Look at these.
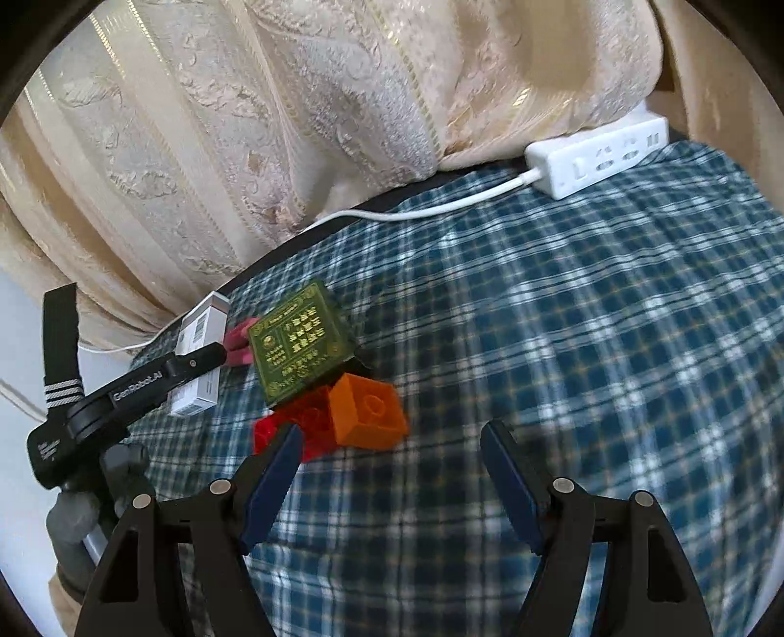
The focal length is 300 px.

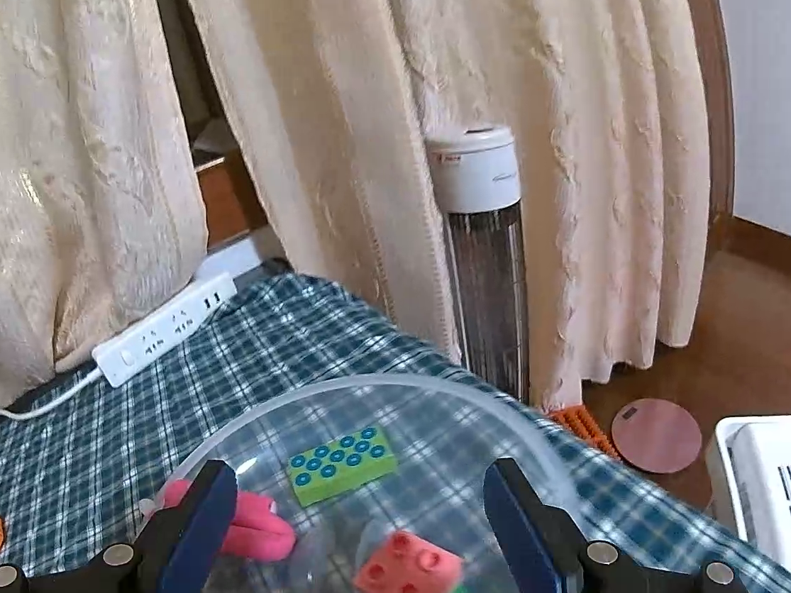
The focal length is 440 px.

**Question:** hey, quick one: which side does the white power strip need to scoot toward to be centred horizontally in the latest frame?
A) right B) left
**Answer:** A

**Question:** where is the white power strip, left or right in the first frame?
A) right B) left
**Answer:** A

